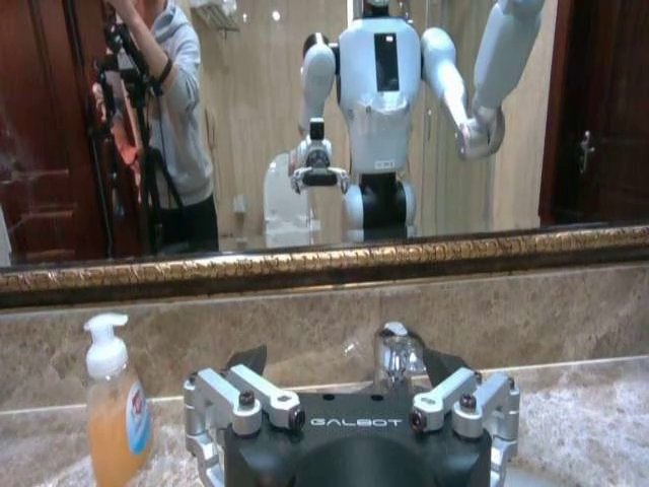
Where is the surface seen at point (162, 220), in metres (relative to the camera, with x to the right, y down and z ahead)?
(-0.508, -0.055, 1.019)

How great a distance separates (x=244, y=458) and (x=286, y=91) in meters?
1.90

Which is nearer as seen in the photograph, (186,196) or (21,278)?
(21,278)

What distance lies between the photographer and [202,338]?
372mm

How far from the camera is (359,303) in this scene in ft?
1.17

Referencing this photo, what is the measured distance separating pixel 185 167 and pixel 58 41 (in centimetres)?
94.1

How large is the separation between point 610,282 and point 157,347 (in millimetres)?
493

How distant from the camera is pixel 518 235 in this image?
34.4 centimetres

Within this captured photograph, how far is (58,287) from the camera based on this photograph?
36.1cm

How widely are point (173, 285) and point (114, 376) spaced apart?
0.09 m

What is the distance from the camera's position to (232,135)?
6.167 feet

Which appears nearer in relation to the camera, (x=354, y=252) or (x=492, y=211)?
(x=354, y=252)

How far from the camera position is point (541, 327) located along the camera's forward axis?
35.4 centimetres

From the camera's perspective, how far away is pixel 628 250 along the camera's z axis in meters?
0.34

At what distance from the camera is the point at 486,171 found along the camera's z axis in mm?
1907

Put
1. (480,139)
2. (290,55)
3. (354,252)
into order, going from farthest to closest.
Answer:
(290,55) → (480,139) → (354,252)

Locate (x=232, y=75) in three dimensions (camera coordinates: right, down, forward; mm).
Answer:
(-529, -703, 1844)

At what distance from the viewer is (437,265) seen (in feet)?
1.11

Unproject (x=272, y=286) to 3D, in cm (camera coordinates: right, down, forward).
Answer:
(-6.0, 3.4, 36.0)

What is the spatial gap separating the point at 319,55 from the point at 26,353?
0.60 m

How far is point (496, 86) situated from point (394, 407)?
588 mm

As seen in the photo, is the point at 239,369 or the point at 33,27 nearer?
the point at 239,369

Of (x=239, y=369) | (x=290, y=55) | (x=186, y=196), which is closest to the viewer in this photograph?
(x=239, y=369)
